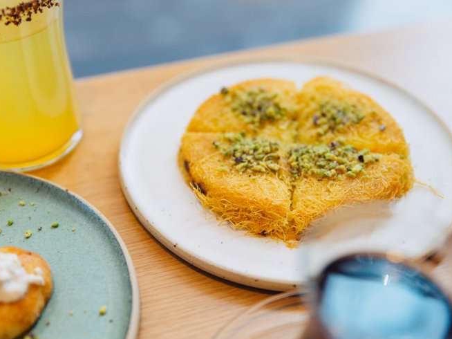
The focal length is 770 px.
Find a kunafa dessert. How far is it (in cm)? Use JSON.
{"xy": [292, 153], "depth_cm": 47.7}
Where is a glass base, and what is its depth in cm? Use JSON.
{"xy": [31, 163], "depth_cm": 48.6}
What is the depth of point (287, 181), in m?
0.458
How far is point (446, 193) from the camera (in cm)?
45.4
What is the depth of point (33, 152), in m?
0.482
